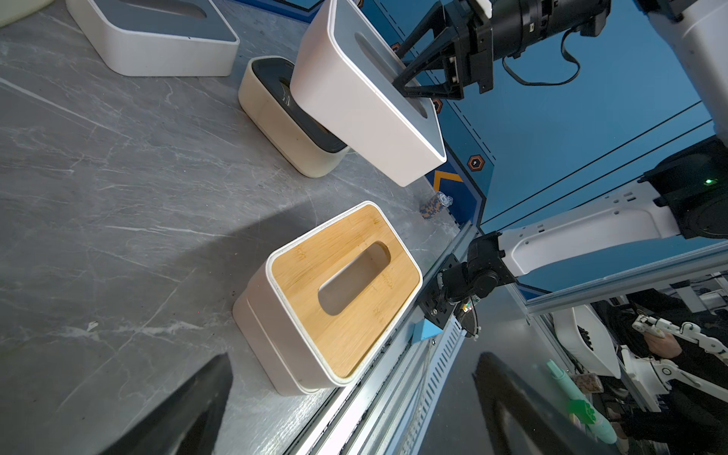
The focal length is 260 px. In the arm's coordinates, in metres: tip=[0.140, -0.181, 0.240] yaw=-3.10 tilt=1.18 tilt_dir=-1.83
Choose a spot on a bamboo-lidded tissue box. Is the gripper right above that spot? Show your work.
Bamboo-lidded tissue box: pixel (319, 308)
Going straight down, the gripper lands at: (217, 398)
Gap right in the image ≈ 0.043 m
Gap up in the image ≈ 0.059 m
Image right, in the arm's axes = (cos(yaw), sin(yaw)) = (cos(-3.10), sin(-3.10)) = (-0.999, -0.042)
Image up, in the arm's axes = (-sin(yaw), cos(yaw)) = (0.042, -0.999)
Move = gap right * image right + gap up * image up = 0.043 * (-0.999, -0.042) + 0.059 * (0.042, -0.999) = (-0.040, -0.061) m
Target = tip + move = (0.140, -0.181) + (-0.040, -0.061) = (0.100, -0.242) m
Length of the move = sqrt((-0.040)^2 + (-0.061)^2) = 0.073 m
Lined up (within 0.02 m)? 0.073 >= 0.02, so no
